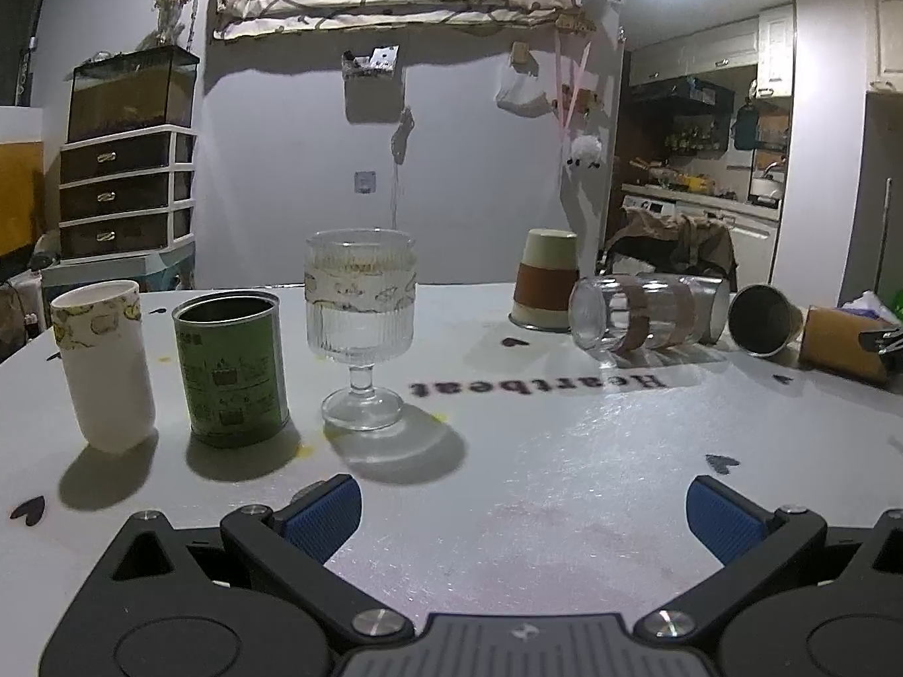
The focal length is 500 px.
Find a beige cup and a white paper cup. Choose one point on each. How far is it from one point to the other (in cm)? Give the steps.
Beige cup: at (549, 274), depth ≈ 51.7 cm
White paper cup: at (126, 417), depth ≈ 23.2 cm
Difference in the image plane ≈ 30.2 cm
Depth difference = 51.7 - 23.2 = 28.5 cm
Straight-line distance = √(difference in the image plane² + depth difference²) = √(30.2² + 28.5²) = 41.5 cm
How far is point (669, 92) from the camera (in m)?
2.706
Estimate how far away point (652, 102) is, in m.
2.997
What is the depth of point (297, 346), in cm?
43.5
